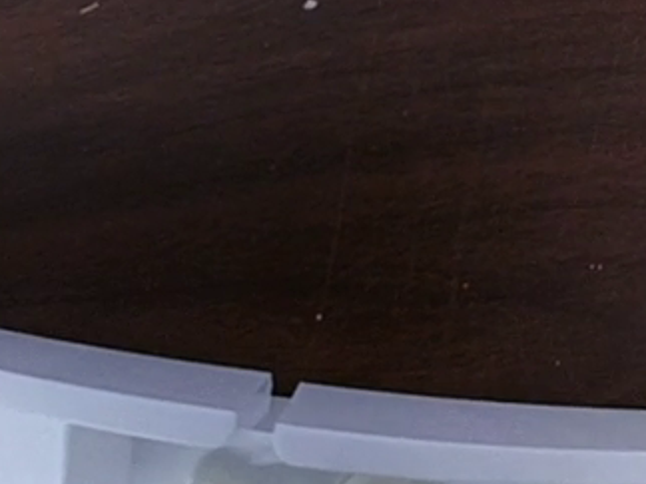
The surface at (x=52, y=481) has a depth from the camera of 0.123 m.
The surface at (x=300, y=72) has a depth from the camera of 0.130 m.
The surface at (x=591, y=124) has a depth from the camera of 0.127 m.
The surface at (x=170, y=168) has a depth from the camera of 0.130 m.
The surface at (x=200, y=132) has a depth from the camera of 0.130 m.
The surface at (x=517, y=120) has a depth from the camera of 0.128 m.
The distance from the camera to the surface at (x=8, y=98) comes out to 0.133 m.
A string stretched from the surface at (x=170, y=168) to the surface at (x=517, y=120) would measure 0.069 m.
